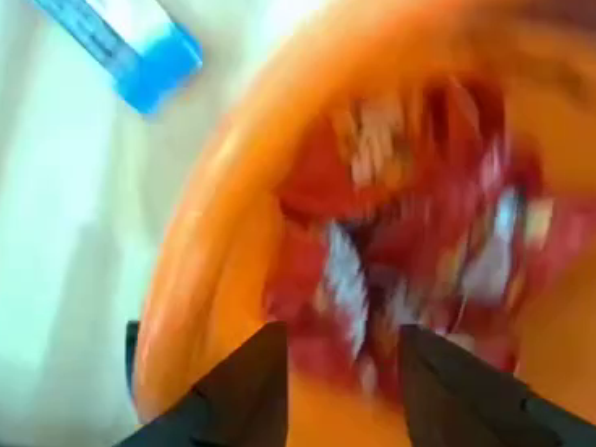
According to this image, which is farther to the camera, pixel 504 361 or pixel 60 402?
pixel 60 402

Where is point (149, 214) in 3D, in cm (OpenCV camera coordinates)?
(-5.9, -0.3, 21.0)

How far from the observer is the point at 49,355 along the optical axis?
221mm

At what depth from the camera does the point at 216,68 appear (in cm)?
19.8

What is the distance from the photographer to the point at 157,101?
0.20 metres

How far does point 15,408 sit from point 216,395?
201 mm

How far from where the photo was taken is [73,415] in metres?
0.23

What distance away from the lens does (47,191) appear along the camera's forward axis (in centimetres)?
20.2

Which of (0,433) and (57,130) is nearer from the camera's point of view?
(57,130)

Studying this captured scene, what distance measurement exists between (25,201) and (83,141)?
0.109 ft

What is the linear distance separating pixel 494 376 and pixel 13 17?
192 mm

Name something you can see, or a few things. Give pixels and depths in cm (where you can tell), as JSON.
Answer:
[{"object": "orange cup", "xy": [182, 284]}, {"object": "blue-and-white candy", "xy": [101, 25], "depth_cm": 18.1}]

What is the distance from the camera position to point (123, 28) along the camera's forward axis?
0.18m

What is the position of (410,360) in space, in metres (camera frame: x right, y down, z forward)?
(0.021, 0.025, 0.095)

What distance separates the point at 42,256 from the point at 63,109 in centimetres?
5.9

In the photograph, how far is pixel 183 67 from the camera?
7.52 inches

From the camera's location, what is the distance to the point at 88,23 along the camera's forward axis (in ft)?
0.59
